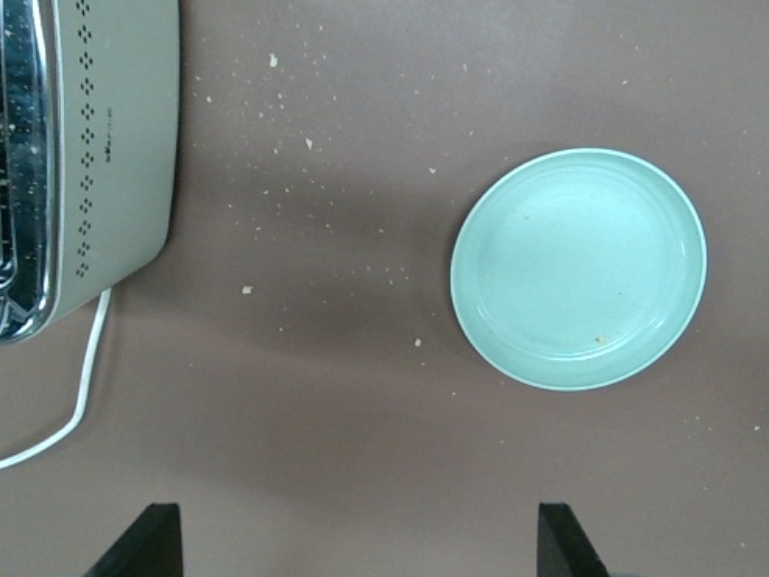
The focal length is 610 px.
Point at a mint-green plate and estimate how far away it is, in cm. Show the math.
Position in the image: (579, 261)
Edge pixels: (451, 269), (705, 269)
Size in pixels = 705 − 451 = 254 px
Physical size ≈ 19.8 cm
Depth = focal length × physical size ÷ size in pixels = 610 × 19.8 ÷ 254 = 47.6 cm
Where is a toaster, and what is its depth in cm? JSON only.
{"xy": [39, 27], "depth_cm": 28.2}
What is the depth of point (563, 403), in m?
0.533
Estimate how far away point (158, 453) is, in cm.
56.6
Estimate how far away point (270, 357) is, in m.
0.530
